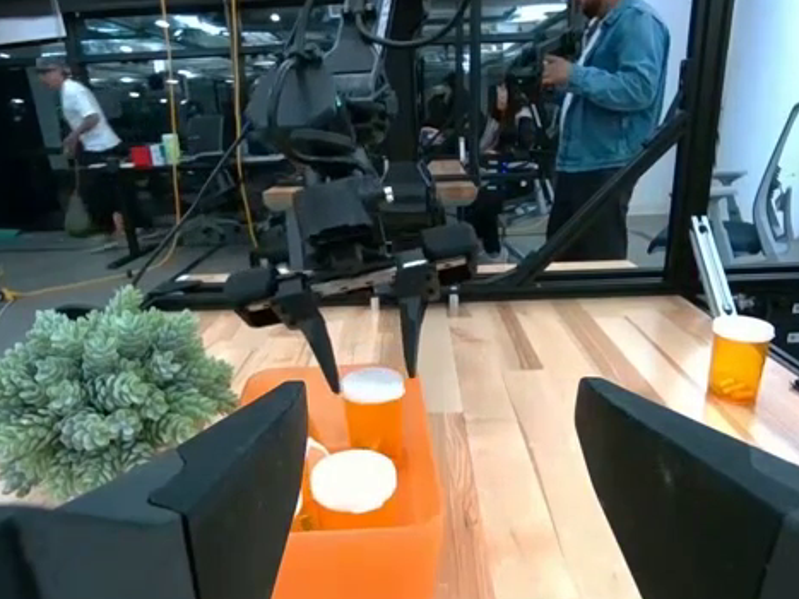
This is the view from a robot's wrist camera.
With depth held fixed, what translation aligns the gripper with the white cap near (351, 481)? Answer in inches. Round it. 1 in to the left and 5 in down.
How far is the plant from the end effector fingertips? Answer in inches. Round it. About 10 in straight-line.
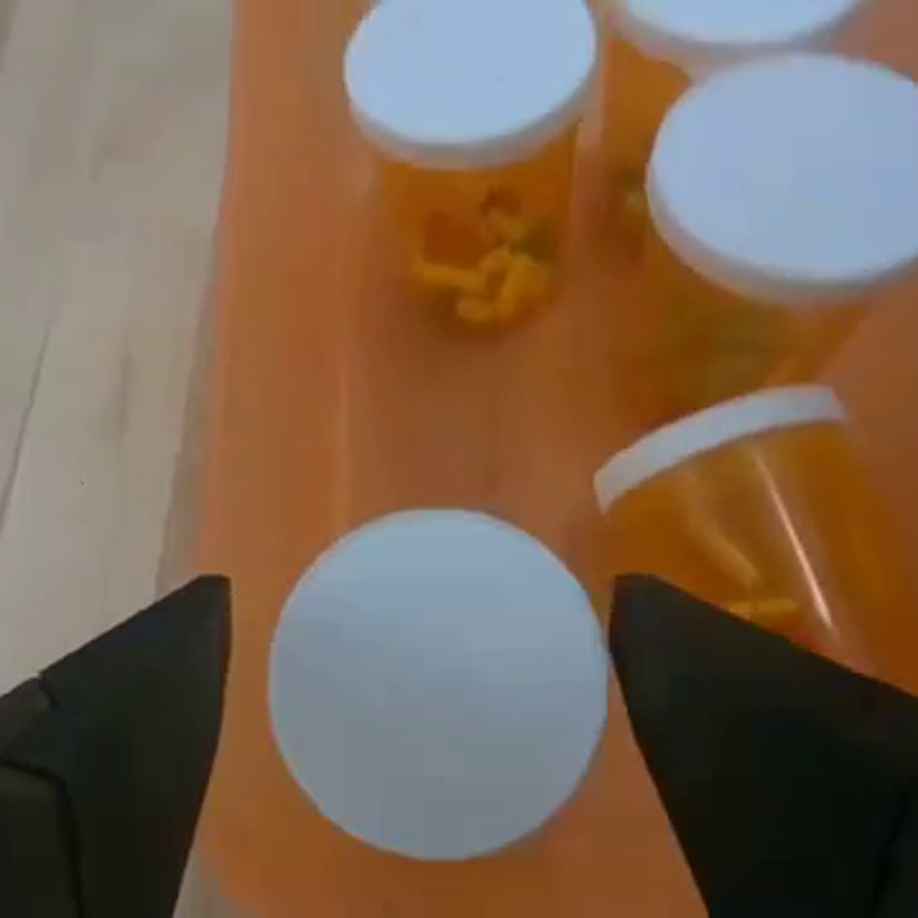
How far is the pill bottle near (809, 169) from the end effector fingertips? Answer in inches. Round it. About 4 in straight-line.
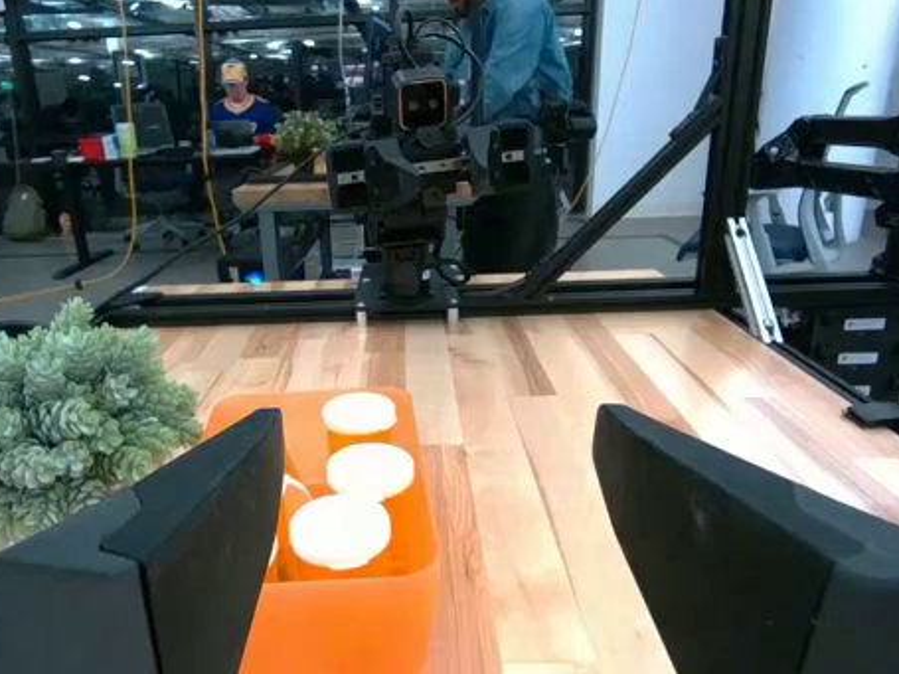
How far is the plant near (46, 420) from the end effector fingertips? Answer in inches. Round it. About 10 in straight-line.
